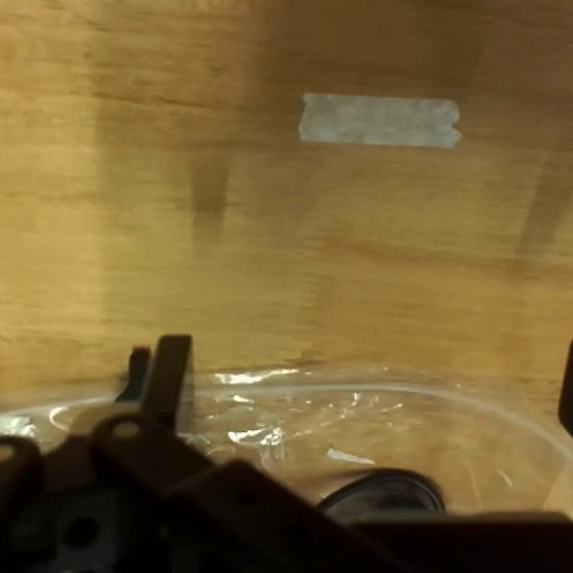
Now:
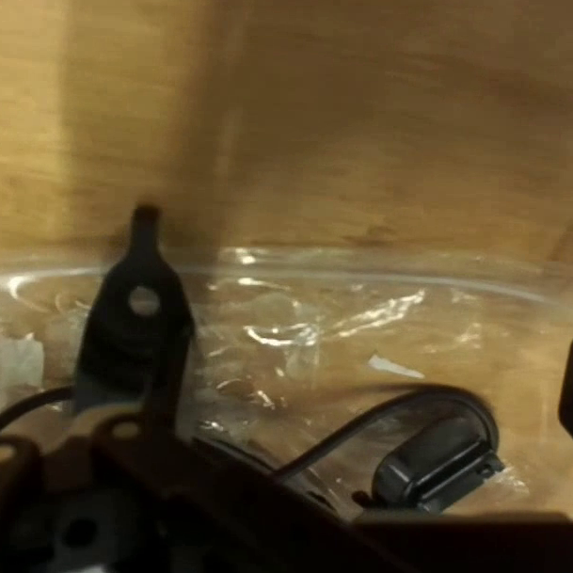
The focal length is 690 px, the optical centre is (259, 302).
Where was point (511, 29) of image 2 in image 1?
[364, 218]
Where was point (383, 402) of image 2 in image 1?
[344, 485]
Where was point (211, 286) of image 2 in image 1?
[194, 404]
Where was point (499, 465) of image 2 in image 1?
hidden
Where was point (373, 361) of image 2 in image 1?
[330, 453]
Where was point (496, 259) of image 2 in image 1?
[402, 367]
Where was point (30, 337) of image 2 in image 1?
hidden
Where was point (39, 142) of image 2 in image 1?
[62, 314]
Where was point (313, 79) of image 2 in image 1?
[241, 259]
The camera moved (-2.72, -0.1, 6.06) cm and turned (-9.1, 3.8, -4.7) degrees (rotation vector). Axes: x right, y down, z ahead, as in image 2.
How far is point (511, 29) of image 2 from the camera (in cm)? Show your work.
Match in image 1: (364, 218)
Lens distortion: small
With the camera's turn undone = (364, 218) rotated by (9.1, -3.8, 4.7) degrees = (331, 112)
Parallax in x = 331 − 511 = -180 px
Pixels from centre = 331 − 259 = 72 px
Depth = (focal length × move right − pixels from centre × move ahead) / parallax = (690 × (-2.72) − 72 × 6.06) / (-180) = (-1876.8 − 436.32) / (-180) = -2313.12 / (-180) = 12.9 cm
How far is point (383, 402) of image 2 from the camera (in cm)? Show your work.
Match in image 1: (344, 485)
Lens distortion: small
With the camera's turn undone = (344, 485) rotated by (9.1, -3.8, 4.7) degrees = (286, 375)
Parallax in x = 286 − 383 = -97 px
Pixels from centre = 286 − 259 = 27 px
Depth = (focal length × move right − pixels from centre × move ahead) / parallax = (690 × (-2.72) − 27 × 6.06) / (-97) = (-1876.8 − 163.62) / (-97) = -2040.42 / (-97) = 21.0 cm
